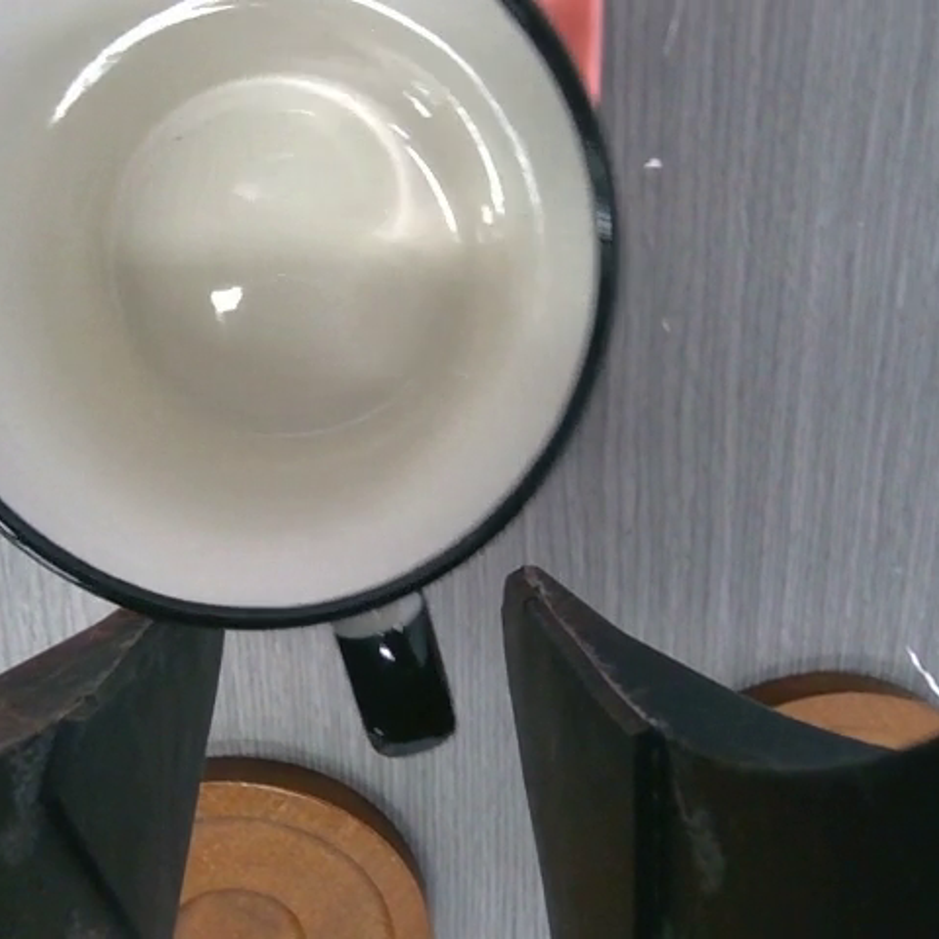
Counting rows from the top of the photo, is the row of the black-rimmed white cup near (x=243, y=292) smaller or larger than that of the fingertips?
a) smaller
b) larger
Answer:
a
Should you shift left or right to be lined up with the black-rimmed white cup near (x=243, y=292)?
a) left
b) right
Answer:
a
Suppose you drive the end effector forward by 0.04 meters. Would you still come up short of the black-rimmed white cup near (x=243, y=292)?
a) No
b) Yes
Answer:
a
